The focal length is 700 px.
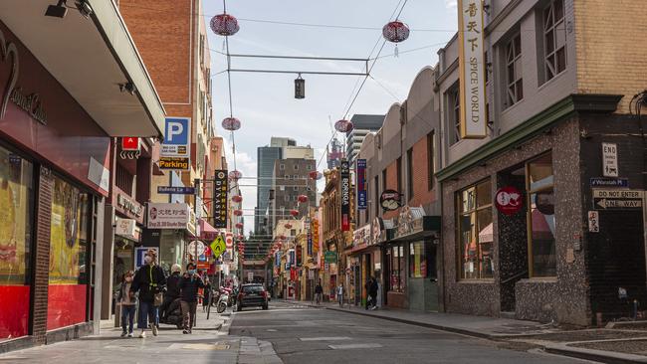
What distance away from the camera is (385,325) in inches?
833

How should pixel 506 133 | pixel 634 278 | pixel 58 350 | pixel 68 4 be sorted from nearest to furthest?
1. pixel 68 4
2. pixel 58 350
3. pixel 634 278
4. pixel 506 133

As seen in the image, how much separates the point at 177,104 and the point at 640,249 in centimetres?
3377

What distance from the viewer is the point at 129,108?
15.5m

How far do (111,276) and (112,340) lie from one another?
21.0 ft

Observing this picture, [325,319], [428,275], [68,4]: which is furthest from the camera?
[428,275]

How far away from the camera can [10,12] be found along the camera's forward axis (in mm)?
9922

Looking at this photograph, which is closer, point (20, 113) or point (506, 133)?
point (20, 113)

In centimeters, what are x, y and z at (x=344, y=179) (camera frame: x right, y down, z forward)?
(137, -16, 4491)

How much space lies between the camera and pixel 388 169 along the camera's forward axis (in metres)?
37.4

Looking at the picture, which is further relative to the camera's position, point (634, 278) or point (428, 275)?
point (428, 275)

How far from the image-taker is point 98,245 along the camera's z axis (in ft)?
55.5

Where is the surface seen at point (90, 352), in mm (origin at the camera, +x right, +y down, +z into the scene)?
(-3931, 2875, 11852)

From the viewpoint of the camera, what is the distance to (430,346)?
42.5 feet

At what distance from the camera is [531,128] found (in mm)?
18625

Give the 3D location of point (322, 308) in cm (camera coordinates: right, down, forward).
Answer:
(-9, 737, 4084)

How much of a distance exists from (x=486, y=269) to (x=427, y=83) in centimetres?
981

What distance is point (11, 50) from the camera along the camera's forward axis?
1060cm

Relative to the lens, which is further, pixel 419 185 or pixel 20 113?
pixel 419 185

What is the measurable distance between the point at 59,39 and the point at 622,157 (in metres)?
12.1

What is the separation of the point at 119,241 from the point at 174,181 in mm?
7667

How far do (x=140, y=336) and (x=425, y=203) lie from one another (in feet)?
55.6

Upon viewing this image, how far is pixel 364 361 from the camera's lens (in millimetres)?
10461
